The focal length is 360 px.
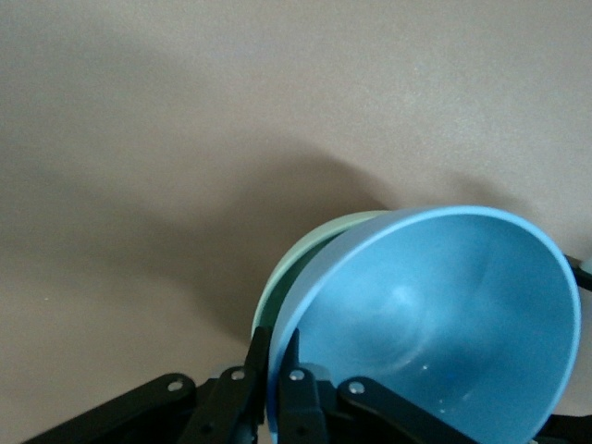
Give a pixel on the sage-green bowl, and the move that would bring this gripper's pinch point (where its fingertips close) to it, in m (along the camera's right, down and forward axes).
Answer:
(294,258), offset (0.008, -0.047, 0.001)

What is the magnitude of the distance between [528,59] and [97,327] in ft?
0.978

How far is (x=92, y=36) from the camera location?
0.559ft

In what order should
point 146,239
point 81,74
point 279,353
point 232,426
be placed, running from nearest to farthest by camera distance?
point 232,426
point 279,353
point 81,74
point 146,239

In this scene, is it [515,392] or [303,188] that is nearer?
[515,392]

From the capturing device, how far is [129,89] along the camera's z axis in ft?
0.591

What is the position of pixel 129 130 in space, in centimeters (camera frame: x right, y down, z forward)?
(-8.9, -5.0, 18.7)

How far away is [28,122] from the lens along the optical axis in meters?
0.181

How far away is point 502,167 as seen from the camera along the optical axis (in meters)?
0.212

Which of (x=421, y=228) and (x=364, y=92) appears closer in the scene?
(x=421, y=228)

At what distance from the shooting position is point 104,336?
0.229 metres

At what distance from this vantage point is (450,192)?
21.5 centimetres

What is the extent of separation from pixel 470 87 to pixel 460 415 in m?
0.170

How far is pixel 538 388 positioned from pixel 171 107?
0.713ft

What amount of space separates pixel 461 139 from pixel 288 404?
0.174 meters

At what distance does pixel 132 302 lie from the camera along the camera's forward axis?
22.2cm

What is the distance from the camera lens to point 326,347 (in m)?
0.184

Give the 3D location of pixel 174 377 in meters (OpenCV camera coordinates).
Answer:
(-0.040, 0.048, 0.113)
